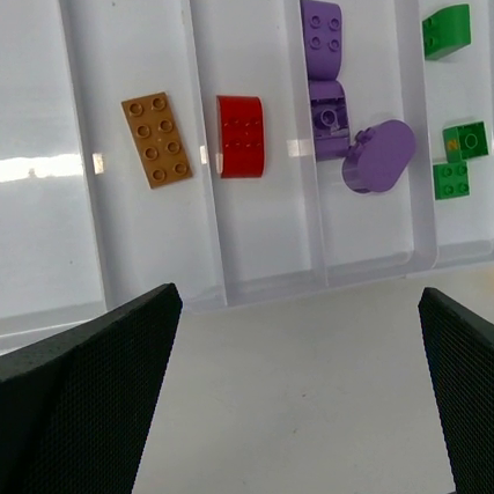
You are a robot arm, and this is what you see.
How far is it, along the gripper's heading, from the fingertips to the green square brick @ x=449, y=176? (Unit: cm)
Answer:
21.8 cm
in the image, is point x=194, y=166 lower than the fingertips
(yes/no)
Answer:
no
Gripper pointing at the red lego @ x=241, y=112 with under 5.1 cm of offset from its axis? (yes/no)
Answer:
no
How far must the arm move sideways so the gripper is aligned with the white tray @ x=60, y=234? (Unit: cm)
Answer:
left by 17.5 cm
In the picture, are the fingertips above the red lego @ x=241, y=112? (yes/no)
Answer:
no
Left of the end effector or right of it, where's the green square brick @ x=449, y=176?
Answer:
right
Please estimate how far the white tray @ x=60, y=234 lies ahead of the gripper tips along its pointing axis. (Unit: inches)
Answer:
4.8 in
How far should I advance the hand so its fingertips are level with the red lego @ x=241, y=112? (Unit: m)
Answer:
0.203 m
